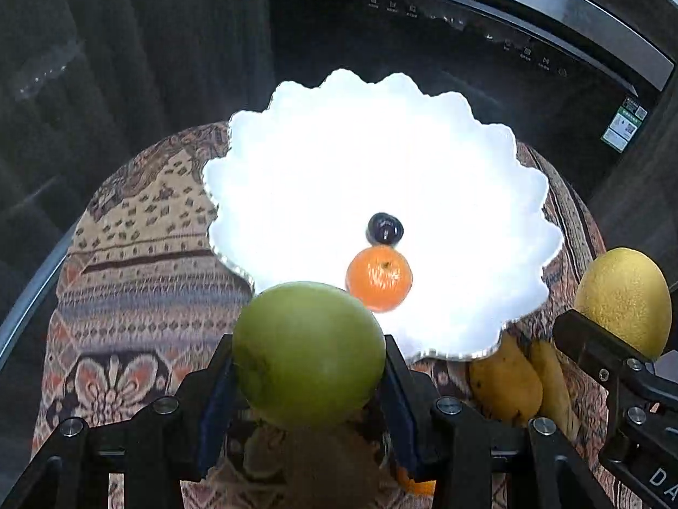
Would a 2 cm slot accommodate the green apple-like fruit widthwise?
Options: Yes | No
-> No
